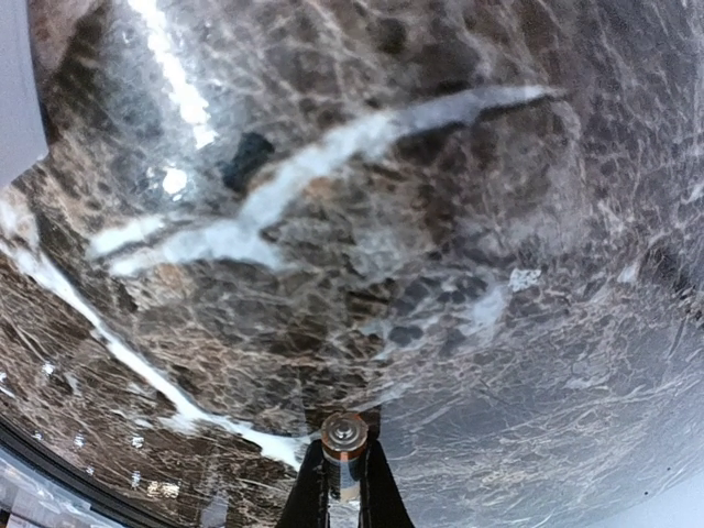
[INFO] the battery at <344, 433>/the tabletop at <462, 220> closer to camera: the tabletop
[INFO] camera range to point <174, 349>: 2.7 in
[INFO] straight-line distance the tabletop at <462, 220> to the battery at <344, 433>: 2.3 in
